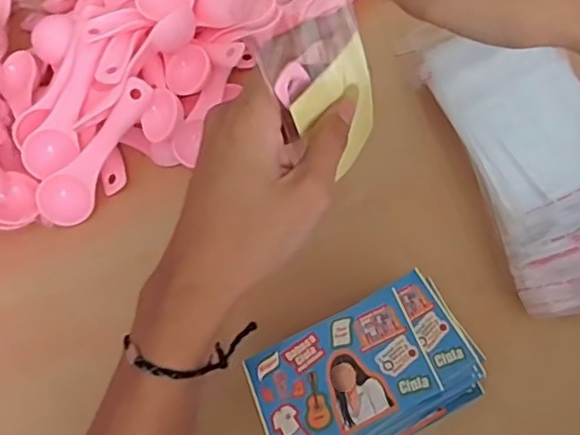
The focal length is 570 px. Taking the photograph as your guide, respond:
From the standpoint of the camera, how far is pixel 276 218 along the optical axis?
0.27m

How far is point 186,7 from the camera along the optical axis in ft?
1.34

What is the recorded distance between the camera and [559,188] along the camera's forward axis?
33.9 centimetres

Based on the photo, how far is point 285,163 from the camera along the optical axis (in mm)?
286

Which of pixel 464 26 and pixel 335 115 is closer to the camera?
pixel 464 26

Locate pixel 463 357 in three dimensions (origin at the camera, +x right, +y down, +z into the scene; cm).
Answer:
(9.5, 7.5, 30.9)

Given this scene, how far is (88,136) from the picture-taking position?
1.406 ft

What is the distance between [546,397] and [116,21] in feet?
1.21

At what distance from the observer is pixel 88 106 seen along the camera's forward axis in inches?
16.75

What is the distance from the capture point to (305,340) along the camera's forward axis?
0.33 m

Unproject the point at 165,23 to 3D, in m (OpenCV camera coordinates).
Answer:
(-0.086, -0.138, 0.411)

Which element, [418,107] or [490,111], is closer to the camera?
[490,111]

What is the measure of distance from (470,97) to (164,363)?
0.25 metres

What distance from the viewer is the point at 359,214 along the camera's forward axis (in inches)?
15.18

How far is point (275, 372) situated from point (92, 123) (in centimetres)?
22.2

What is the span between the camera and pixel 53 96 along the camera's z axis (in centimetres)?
42.7

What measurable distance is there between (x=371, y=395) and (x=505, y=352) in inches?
3.39

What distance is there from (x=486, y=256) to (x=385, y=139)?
0.359ft

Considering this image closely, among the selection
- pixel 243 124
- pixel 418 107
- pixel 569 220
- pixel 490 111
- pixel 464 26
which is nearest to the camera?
pixel 464 26

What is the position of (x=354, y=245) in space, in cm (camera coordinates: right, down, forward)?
(4.4, 1.8, 37.7)

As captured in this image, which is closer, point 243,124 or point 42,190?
point 243,124

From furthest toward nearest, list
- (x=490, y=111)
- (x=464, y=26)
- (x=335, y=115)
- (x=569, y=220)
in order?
(x=490, y=111), (x=569, y=220), (x=335, y=115), (x=464, y=26)
